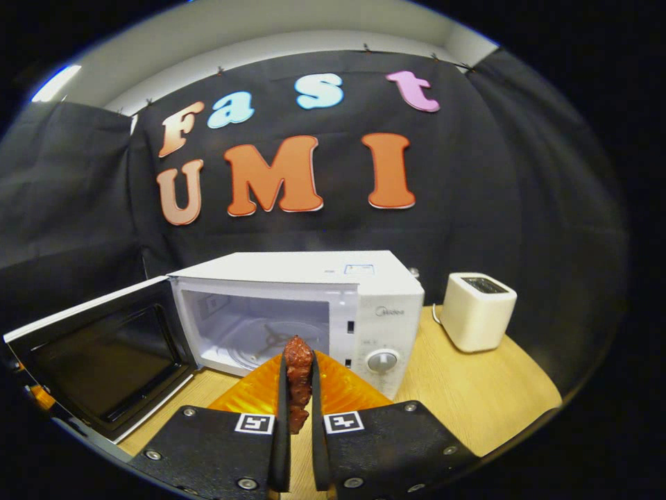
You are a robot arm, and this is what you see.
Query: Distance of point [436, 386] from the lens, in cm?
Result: ~31.3 centimeters
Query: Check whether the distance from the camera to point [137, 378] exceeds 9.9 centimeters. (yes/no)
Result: yes
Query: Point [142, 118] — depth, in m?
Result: ~0.624 meters
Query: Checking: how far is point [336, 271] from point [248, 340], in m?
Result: ~0.271 meters
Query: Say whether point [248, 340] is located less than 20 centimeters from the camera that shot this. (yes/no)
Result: no
